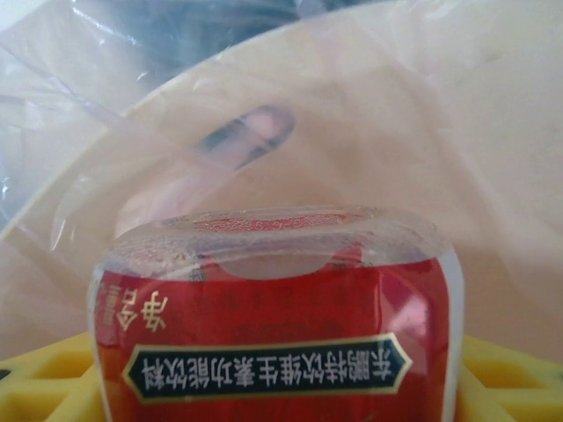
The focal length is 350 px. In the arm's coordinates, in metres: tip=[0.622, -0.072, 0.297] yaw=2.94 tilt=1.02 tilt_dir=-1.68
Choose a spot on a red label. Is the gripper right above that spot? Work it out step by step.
Red label: at (337, 345)
Where the gripper would land: (284, 334)
Offset right in the image ≈ 0.014 m
Offset up in the image ≈ -0.010 m
Image right, in the arm's axes = (cos(yaw), sin(yaw)) = (cos(2.94), sin(2.94)) = (-0.980, 0.200)
Image up, in the arm's axes = (-sin(yaw), cos(yaw)) = (-0.200, -0.980)
Move = offset right × image right + offset up × image up = 0.014 × (-0.980, 0.200) + (-0.010) × (-0.200, -0.980) = (-0.012, 0.013) m
Goal = tip + move = (0.622, -0.072) + (-0.012, 0.013) = (0.610, -0.059) m
Distance to move = √((-0.012)² + 0.013²) = 0.018 m
Lined up (within 0.02 m)? 0.018 < 0.02, so yes
